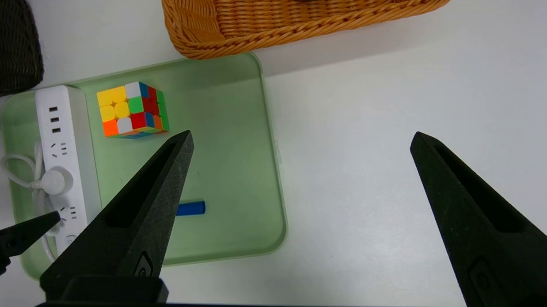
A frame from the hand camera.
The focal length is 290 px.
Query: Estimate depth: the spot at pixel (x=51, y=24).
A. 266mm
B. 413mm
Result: B
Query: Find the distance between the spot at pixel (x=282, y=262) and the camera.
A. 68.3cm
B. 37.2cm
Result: B
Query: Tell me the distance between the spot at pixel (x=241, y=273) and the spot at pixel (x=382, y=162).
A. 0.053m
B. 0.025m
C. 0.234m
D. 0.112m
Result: C
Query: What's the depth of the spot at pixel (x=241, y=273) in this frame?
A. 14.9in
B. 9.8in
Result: A
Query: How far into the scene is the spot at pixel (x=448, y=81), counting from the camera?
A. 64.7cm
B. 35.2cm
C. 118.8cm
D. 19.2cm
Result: B
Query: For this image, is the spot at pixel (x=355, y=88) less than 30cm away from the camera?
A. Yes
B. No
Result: B
